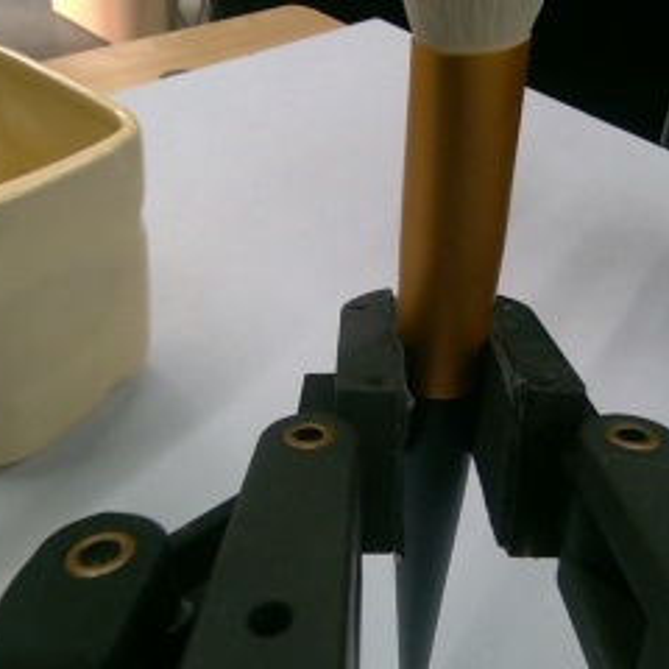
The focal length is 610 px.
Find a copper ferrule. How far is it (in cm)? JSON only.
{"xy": [466, 85], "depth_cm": 7.3}
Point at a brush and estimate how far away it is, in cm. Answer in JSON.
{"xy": [472, 34], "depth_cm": 7.1}
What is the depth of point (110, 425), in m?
0.235
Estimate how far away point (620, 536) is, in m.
0.062
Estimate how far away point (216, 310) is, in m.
0.291
